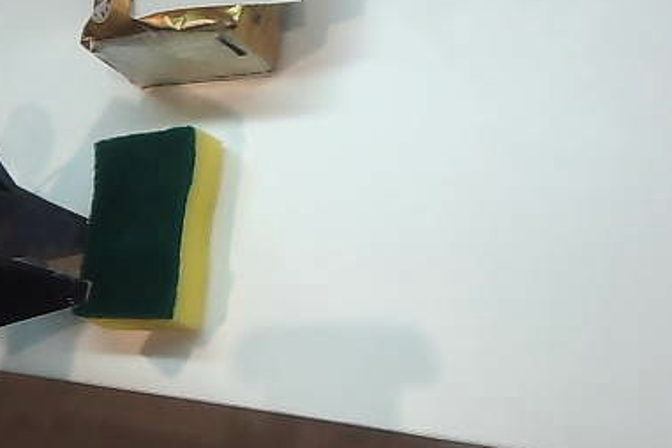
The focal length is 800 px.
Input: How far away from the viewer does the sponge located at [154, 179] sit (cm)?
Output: The depth of the sponge located at [154, 179] is 42.3 centimetres.
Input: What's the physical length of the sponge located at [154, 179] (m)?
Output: The estimated length of the sponge located at [154, 179] is 0.106 metres.
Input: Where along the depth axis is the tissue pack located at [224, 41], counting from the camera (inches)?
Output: The tissue pack located at [224, 41] sits 15.7 inches from the camera.
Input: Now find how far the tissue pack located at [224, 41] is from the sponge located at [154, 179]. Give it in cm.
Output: The 3D distance between the sponge located at [154, 179] and the tissue pack located at [224, 41] comes to 7.8 centimetres.
